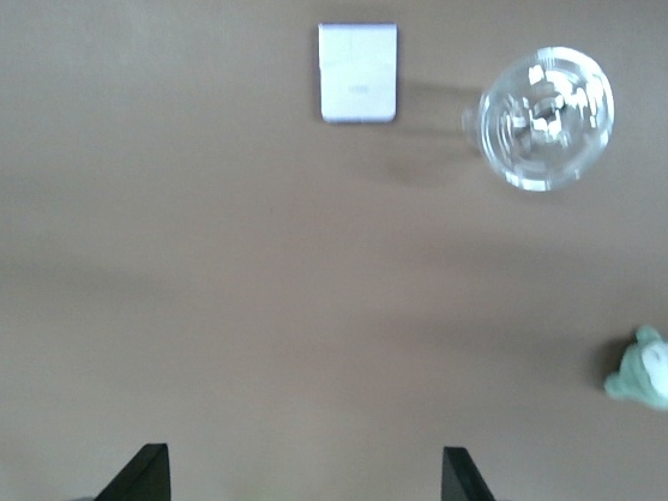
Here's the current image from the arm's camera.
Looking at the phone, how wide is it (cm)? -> 7.9 centimeters
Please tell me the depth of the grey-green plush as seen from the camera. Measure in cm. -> 50.5 centimeters
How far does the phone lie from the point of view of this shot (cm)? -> 45.4 centimeters
